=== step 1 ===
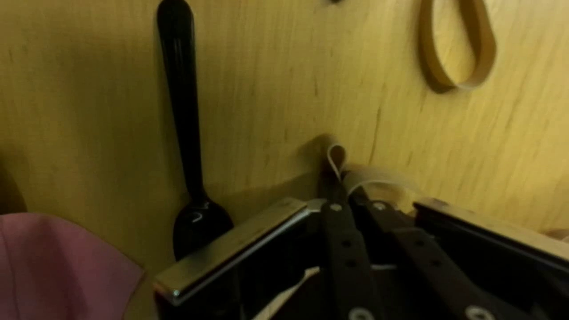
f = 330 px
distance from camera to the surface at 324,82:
158 mm
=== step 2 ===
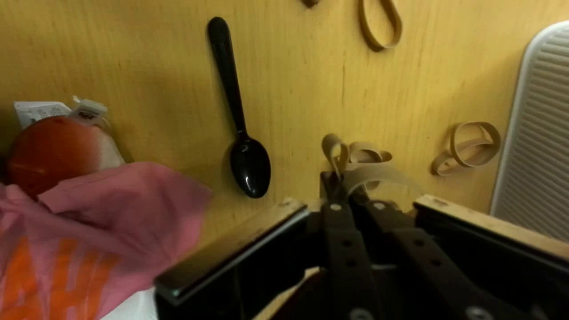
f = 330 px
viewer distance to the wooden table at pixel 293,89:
276 mm
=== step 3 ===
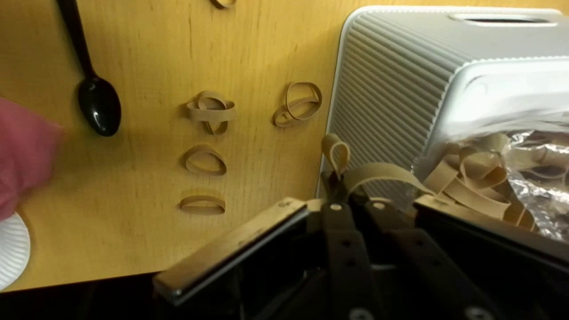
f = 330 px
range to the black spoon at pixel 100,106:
305 mm
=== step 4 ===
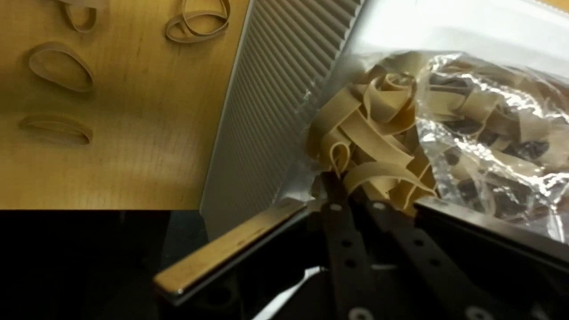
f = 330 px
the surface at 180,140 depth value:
369 mm
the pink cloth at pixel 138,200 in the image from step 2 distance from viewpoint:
264 mm
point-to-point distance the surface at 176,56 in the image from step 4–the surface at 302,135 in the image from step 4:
170 mm
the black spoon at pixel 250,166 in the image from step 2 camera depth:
291 mm
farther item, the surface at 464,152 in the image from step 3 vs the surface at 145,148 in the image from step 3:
the surface at 145,148 in the image from step 3
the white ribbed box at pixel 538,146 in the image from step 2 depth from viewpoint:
274 mm
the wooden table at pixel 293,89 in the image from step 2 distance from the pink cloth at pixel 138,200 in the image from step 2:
157 mm
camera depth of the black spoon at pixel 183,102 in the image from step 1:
159 mm
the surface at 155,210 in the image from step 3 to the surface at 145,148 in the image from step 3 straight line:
90 mm
